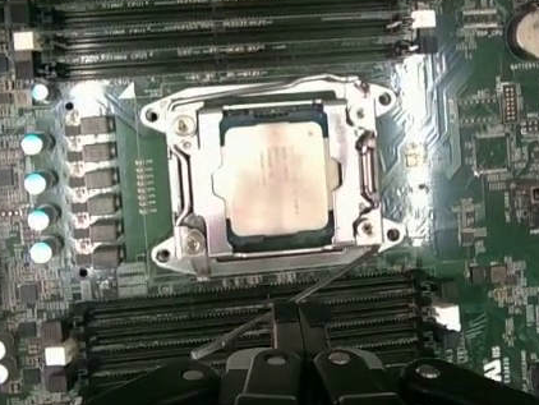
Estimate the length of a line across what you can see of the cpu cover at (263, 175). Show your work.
Real span ≈ 8.3 cm
Edge pixels: (170, 182), (377, 167)
Apparent span = √((377 − 170)² + (182 − 167)²) = 208 px
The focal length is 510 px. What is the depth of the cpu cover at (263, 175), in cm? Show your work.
Distance = focal length × real span ÷ apparent span = 510 × 8.3 ÷ 208 = 20.4 cm
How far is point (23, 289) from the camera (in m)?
0.20
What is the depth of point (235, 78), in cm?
20.3
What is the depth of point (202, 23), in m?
0.20
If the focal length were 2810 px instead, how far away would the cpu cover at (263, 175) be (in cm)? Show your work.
Distance = focal length × real span ÷ apparent span = 2810 × 8.3 ÷ 208 = 112.1 cm
